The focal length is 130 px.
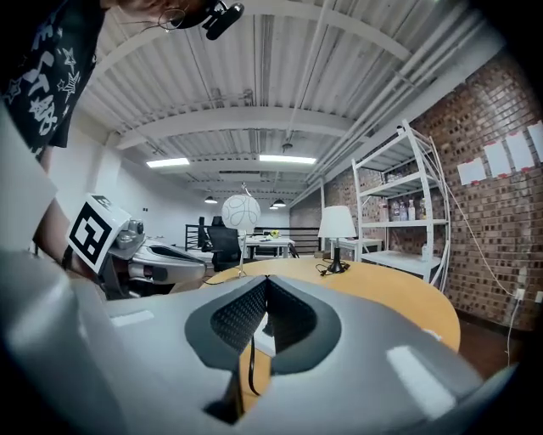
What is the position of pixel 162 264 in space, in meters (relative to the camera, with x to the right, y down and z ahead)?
(-0.132, 0.062, 0.121)

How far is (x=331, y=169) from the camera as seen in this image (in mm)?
3163

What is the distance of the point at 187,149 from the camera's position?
8.544 feet

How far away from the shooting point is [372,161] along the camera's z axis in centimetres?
128.9

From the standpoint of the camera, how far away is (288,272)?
640mm

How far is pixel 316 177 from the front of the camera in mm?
3673

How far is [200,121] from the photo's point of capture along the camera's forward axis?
1.582m

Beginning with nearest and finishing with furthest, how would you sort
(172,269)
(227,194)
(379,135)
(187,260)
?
(172,269), (187,260), (379,135), (227,194)

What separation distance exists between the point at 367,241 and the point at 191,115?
340.1cm

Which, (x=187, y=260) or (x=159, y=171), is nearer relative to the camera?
(x=187, y=260)

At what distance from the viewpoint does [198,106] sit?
1508 mm

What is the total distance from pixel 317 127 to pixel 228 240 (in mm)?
2175

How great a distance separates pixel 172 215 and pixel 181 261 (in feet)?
16.230

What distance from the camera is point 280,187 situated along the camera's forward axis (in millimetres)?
4698

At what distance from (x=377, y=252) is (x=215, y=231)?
2.297 m

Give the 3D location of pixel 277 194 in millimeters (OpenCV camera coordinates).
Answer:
(275, -796, 5064)

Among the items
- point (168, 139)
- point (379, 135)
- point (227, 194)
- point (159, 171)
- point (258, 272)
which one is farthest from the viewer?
point (227, 194)

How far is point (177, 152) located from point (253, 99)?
237.8cm

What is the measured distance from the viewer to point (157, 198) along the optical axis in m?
3.142

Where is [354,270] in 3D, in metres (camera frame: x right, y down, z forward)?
(0.458, 0.312, 0.596)

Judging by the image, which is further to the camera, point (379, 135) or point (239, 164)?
point (239, 164)

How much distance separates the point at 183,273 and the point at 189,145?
3360mm

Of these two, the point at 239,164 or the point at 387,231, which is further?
the point at 239,164
